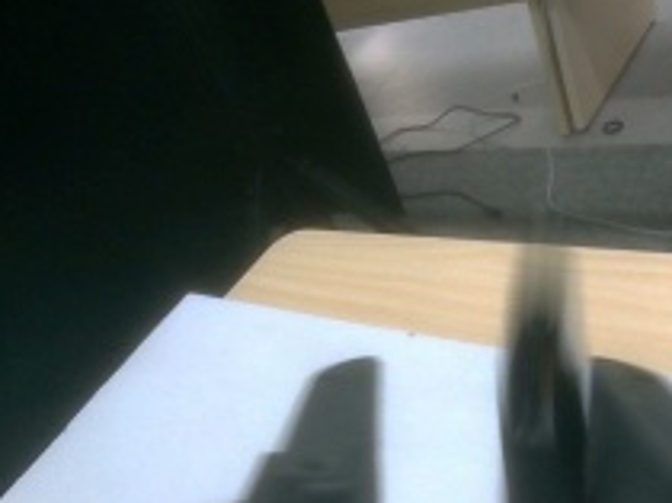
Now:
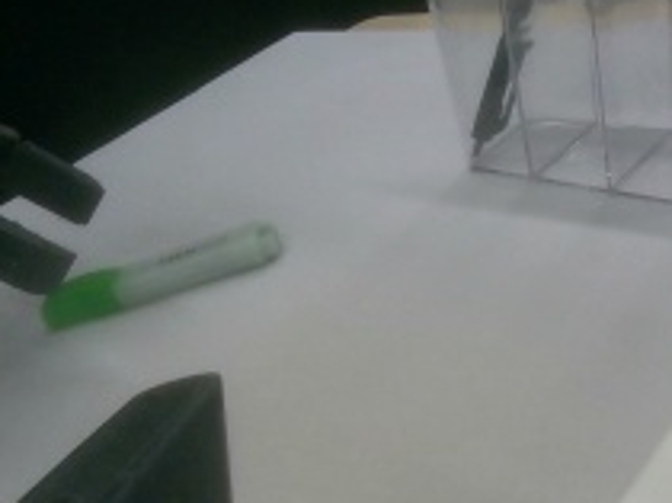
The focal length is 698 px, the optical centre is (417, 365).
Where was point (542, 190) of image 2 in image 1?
out of view
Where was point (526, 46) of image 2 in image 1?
out of view
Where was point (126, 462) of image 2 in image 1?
on the gripper
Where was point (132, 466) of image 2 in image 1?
on the gripper
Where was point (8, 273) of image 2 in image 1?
out of view
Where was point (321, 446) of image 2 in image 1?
out of view
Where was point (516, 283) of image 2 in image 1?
out of view
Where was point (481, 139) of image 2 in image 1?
out of view
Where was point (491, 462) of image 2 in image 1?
out of view
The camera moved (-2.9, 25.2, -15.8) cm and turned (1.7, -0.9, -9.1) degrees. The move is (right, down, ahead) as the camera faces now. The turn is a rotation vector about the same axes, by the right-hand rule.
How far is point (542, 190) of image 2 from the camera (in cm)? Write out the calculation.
Match in image 1: out of view, so can't triangulate
Depth ≈ 32.3 cm
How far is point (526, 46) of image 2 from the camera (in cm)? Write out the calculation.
Match in image 1: out of view, so can't triangulate
Depth ≈ 28.2 cm
